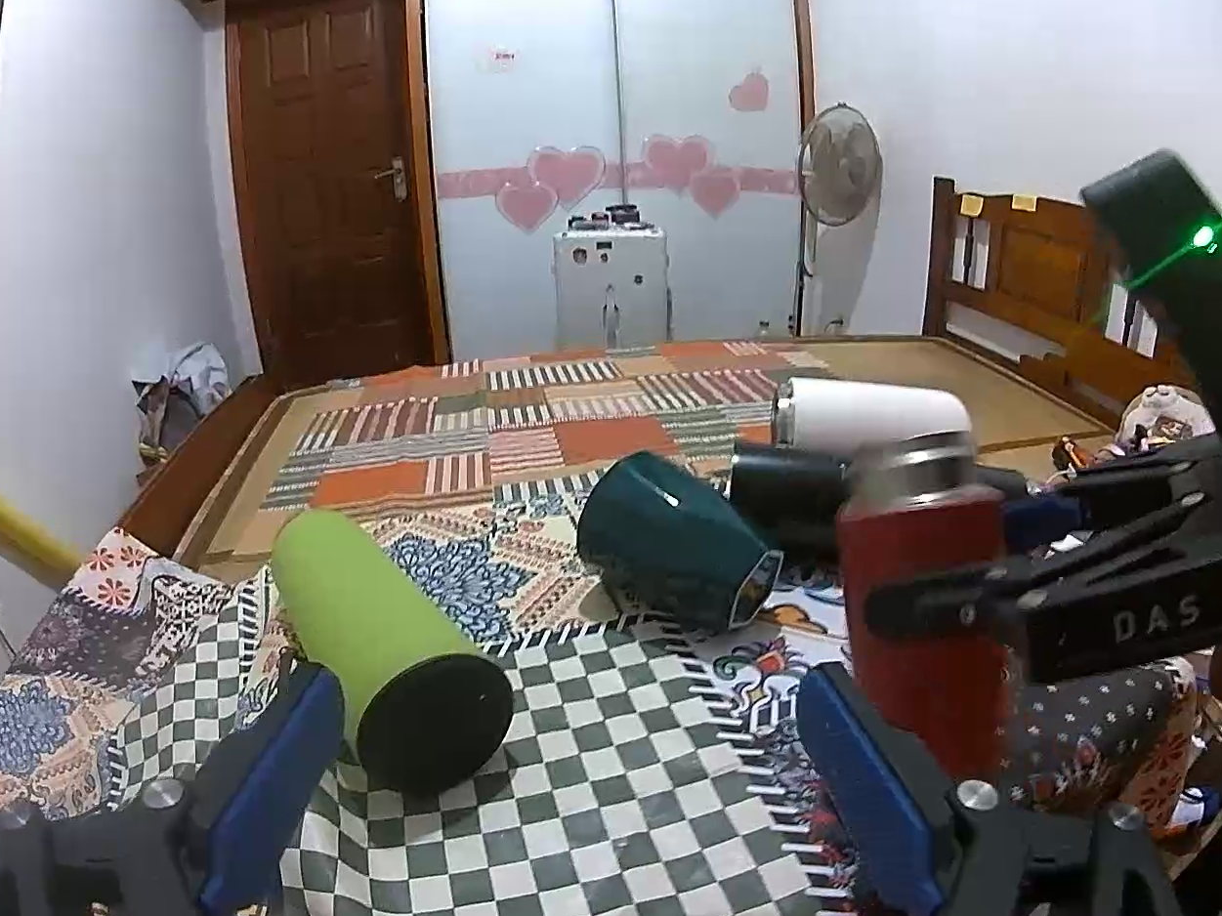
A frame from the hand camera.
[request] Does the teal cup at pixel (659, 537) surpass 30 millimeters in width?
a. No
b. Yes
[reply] b
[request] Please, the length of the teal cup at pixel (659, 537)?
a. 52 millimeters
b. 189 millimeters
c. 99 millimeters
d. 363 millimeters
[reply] c
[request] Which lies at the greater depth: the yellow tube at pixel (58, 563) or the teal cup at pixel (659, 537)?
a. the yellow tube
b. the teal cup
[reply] a
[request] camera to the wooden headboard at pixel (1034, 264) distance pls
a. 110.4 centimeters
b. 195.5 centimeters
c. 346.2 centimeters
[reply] a
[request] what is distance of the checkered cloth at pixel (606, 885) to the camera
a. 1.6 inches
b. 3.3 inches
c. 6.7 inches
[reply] c
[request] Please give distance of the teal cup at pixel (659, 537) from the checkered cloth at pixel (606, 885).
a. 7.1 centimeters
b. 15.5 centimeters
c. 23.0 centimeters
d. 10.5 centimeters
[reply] b
